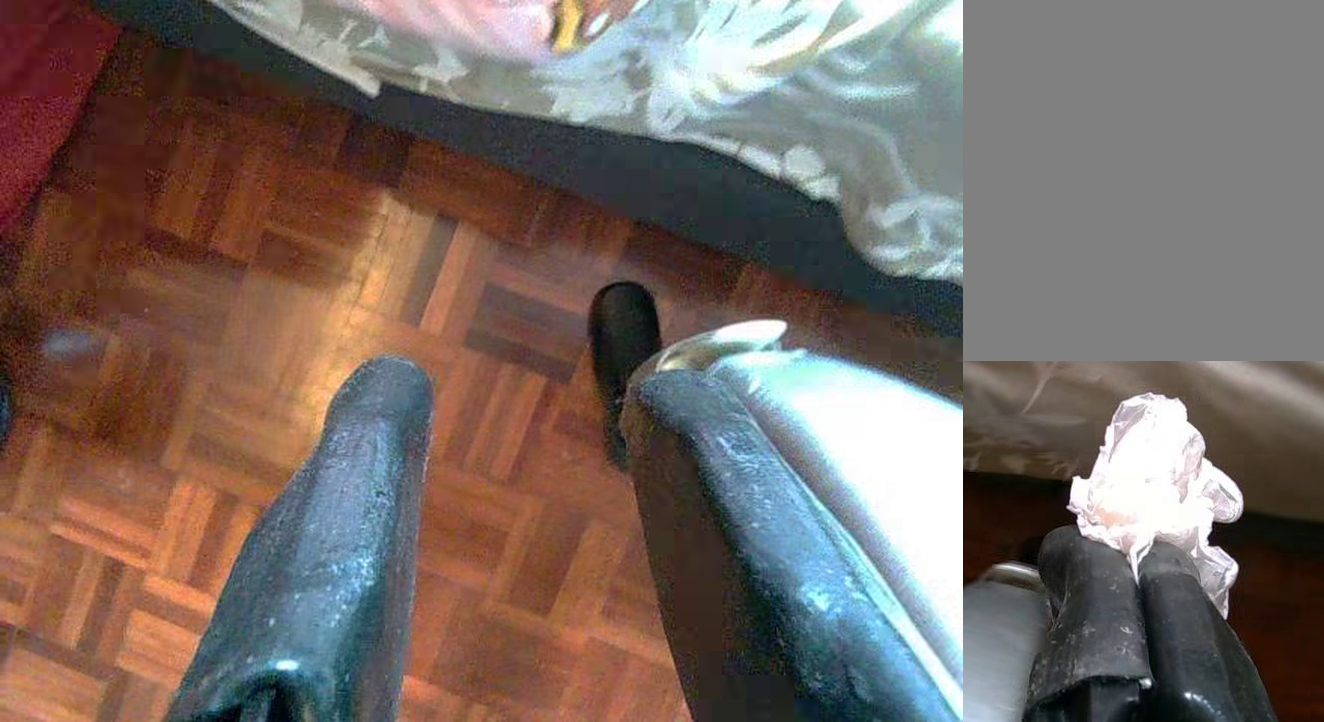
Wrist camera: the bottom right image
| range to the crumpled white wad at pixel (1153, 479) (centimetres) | 9.6 |
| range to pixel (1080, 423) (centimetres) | 22.8 |
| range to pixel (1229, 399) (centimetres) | 21.6 |
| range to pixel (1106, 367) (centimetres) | 20.5 |
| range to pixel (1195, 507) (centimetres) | 10.4 |
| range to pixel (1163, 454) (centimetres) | 10.0 |
